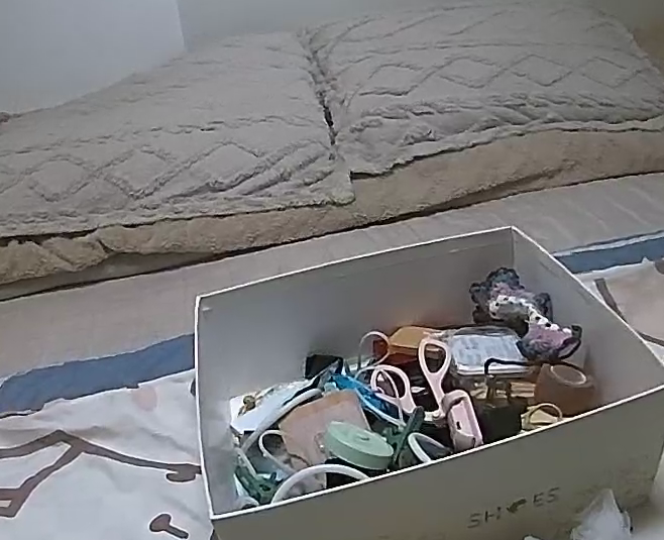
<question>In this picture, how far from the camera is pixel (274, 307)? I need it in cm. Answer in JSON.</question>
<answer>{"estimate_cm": 55.6}</answer>
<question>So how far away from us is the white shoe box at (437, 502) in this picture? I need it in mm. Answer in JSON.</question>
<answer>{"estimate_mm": 338}</answer>
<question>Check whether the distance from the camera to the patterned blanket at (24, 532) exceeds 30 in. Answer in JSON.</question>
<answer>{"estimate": false}</answer>
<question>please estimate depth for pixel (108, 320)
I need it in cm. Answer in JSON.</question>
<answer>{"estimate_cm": 78.3}</answer>
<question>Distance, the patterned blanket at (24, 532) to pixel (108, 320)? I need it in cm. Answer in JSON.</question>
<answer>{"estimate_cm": 37.9}</answer>
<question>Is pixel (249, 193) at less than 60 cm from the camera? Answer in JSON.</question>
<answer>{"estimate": false}</answer>
